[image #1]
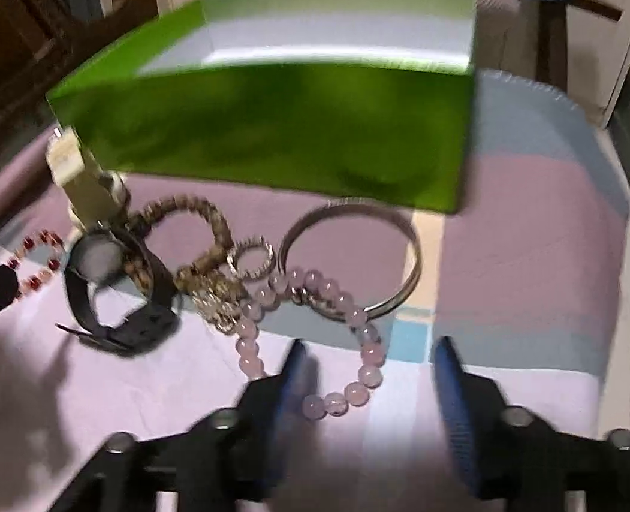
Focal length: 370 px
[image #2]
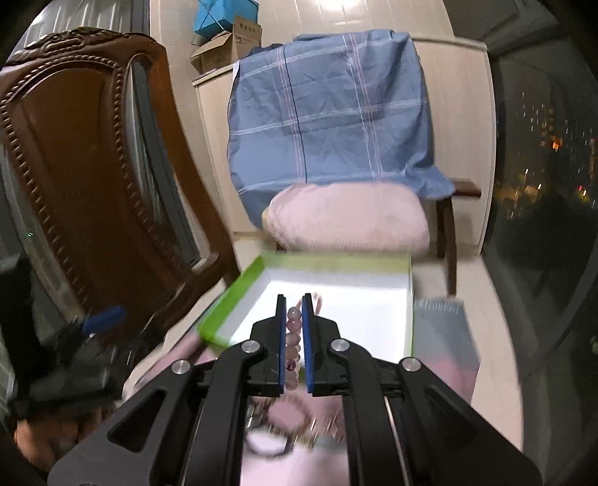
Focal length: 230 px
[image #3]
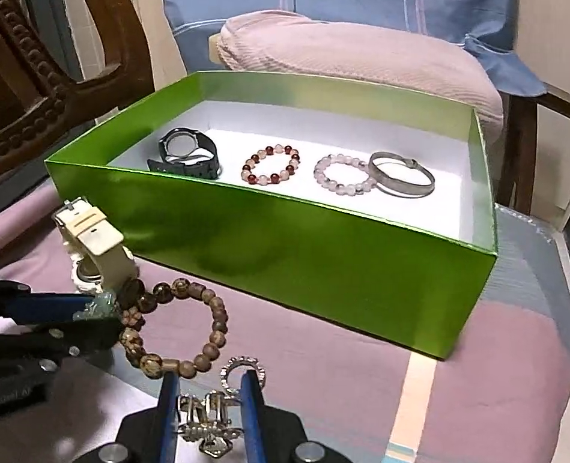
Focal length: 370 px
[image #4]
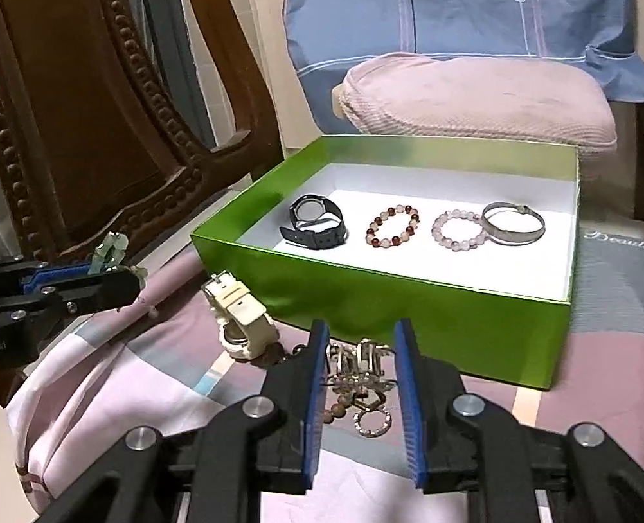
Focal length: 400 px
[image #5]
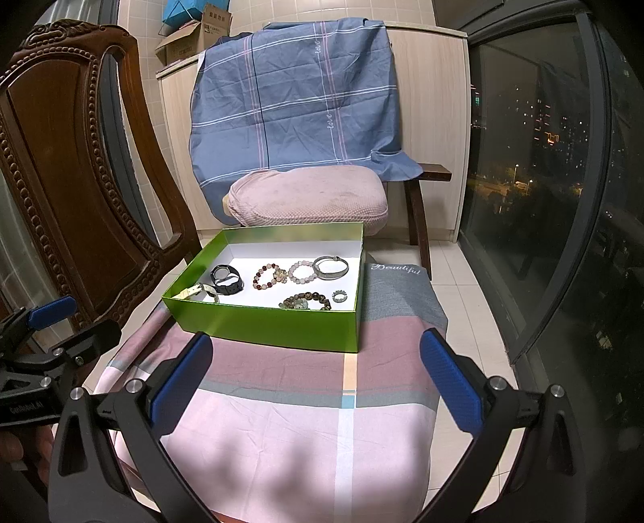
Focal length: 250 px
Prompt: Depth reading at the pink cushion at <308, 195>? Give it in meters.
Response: approx. 0.541 meters

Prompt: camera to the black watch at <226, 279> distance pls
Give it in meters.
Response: approx. 0.444 meters

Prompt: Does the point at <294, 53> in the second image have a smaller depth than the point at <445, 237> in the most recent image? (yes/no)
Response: yes

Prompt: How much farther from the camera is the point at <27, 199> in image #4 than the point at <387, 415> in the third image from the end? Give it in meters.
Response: 0.089 meters

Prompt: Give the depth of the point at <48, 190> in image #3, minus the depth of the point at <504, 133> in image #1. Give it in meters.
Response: 0.062 meters

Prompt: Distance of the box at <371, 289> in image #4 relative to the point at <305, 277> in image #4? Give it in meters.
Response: approx. 0.049 meters

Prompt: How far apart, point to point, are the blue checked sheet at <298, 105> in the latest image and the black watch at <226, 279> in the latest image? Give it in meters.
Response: approx. 0.875 meters

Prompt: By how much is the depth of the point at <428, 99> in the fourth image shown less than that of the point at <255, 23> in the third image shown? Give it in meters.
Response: 0.079 meters

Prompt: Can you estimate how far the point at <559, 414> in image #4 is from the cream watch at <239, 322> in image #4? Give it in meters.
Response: approx. 0.202 meters

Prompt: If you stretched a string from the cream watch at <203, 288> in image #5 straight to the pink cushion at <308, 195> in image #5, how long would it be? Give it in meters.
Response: approx. 0.313 meters

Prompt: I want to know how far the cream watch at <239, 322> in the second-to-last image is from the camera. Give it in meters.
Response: approx. 0.243 meters

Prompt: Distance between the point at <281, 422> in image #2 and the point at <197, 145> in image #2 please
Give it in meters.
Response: approx. 1.424 meters

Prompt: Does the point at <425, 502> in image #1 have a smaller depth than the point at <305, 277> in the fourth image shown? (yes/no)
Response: yes

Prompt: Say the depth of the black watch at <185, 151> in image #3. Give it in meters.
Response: approx. 0.342 meters

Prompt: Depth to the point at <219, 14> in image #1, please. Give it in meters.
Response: approx. 0.321 meters

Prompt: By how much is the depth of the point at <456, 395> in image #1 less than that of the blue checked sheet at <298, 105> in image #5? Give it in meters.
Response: 0.843 meters

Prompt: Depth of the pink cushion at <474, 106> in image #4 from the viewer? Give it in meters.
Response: approx. 0.400 meters

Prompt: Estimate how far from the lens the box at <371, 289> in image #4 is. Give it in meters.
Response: approx. 0.228 meters

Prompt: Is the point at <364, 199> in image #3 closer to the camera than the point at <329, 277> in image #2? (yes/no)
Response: yes

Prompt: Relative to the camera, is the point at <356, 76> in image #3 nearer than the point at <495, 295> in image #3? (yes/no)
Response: no

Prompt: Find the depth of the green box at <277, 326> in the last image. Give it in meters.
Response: approx. 0.282 meters

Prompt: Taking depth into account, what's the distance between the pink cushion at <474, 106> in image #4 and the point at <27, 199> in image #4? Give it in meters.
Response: approx. 0.454 meters

